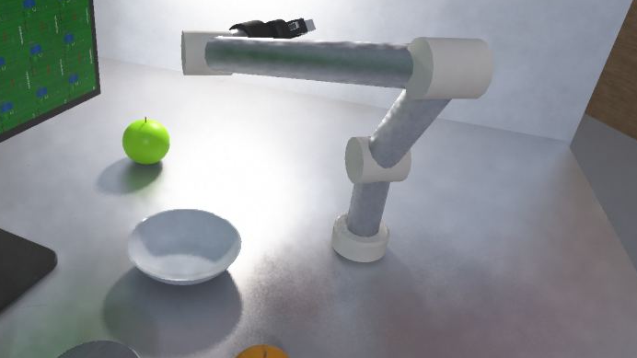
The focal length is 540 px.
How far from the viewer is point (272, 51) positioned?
0.662 metres

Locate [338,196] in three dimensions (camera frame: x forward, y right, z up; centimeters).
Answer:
(90.2, 3.3, -2.9)

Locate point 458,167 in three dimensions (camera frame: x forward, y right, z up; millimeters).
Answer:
(1048, 268, 23)

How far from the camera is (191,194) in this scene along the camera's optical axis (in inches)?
33.43

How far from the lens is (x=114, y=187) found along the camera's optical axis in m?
0.837

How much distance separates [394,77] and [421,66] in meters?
0.039

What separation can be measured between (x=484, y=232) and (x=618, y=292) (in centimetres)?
19.8

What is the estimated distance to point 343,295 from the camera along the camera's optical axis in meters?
0.704

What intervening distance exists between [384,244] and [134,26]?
0.822 metres

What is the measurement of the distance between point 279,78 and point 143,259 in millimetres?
660

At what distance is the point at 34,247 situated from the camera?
0.685 meters

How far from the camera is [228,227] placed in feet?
2.424

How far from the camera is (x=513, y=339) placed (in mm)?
682

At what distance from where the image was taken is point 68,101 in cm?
72.0

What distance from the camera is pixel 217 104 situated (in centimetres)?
114.1

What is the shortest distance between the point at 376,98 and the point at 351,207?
535mm

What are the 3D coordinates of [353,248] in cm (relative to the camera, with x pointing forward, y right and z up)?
(75.1, 4.7, -9.5)
